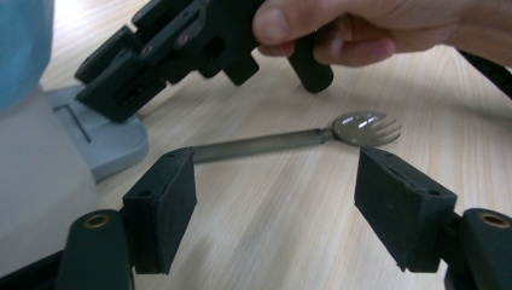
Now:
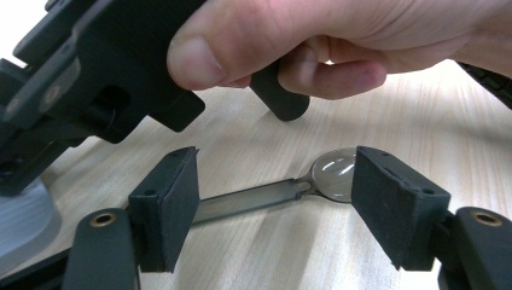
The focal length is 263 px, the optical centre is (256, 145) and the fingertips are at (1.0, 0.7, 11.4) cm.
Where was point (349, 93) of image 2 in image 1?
[367, 62]
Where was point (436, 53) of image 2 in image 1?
[433, 37]
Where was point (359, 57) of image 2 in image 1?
[375, 35]
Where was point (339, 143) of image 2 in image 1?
[356, 109]
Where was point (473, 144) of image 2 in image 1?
[468, 118]
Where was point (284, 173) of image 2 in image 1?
[312, 125]
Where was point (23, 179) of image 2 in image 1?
[135, 106]
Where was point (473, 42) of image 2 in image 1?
[462, 29]
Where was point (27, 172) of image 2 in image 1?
[139, 100]
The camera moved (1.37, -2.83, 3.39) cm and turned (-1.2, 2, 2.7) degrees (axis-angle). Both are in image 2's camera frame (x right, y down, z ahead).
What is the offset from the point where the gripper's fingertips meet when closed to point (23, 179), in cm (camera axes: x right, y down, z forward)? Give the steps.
Same point in image 1: (135, 106)
Lens distortion: small
Without the rotation = (135, 106) rotated by (1.2, -2, -2.7) degrees = (121, 106)
Parallax in x = 121 - 23 = 98 px
Pixels from centre = 121 - 256 = -135 px
Depth = (focal length * move right - pixels from centre * move ahead) / parallax = (263 * 1.37 - (-135) * 3.39) / 98 = (360.31 - (-457.65)) / 98 = 817.96 / 98 = 8.3 cm
Right of the camera = (x - centre x) * depth / focal length = (23 - 256) * 8.3 / 263 = -7.4 cm
Down from the camera = (y - centre y) * depth / focal length = (179 - 145) * 8.3 / 263 = 1.1 cm
Offset = (right, down, depth) - fingertips = (-7.4, 1.1, 8.3) - (1.0, 0.7, 11.4) = (-8.4, 0.4, -3.1) cm
Between the fingers? no
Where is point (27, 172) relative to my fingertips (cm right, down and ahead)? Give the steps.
Same point in image 1: (139, 100)
Lens distortion: small
Without the rotation = (139, 100) rotated by (1.2, -2, -2.7) degrees = (125, 99)
Parallax in x = 125 - 27 = 98 px
Pixels from centre = 125 - 256 = -131 px
Depth = (focal length * move right - pixels from centre * move ahead) / parallax = (263 * 1.37 - (-131) * 3.39) / 98 = (360.31 - (-444.09)) / 98 = 804.4 / 98 = 8.2 cm
Right of the camera = (x - centre x) * depth / focal length = (27 - 256) * 8.2 / 263 = -7.1 cm
Down from the camera = (y - centre y) * depth / focal length = (172 - 145) * 8.2 / 263 = 0.8 cm
Offset = (right, down, depth) - fingertips = (-7.1, 0.8, 8.2) - (1.0, 0.7, 11.4) = (-8.1, 0.1, -3.2) cm
Between the fingers? no
